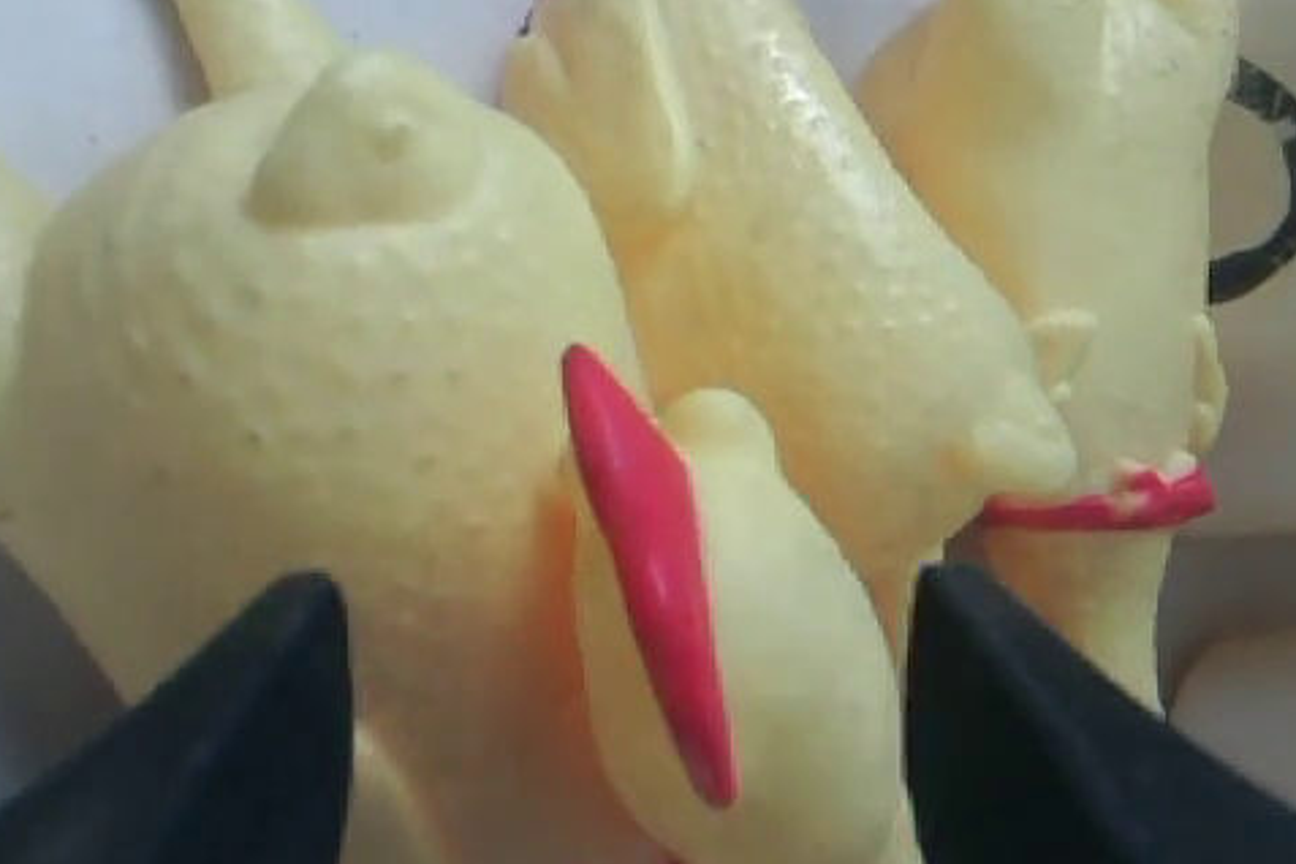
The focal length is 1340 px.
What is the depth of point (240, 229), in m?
0.15
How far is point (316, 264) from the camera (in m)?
0.15
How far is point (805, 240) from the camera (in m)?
0.22
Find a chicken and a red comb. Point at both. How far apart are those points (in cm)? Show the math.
Chicken: pixel (789, 281), depth: about 21.6 cm
Red comb: pixel (631, 471), depth: about 13.4 cm
Gap in the image plane: about 3.3 cm
Depth gap = 21.6 - 13.4 = 8.2 cm
Straight-line distance = sqrt(gap in the image plane^2 + depth gap^2) = sqrt(3.3^2 + 8.2^2) = 8.8 cm
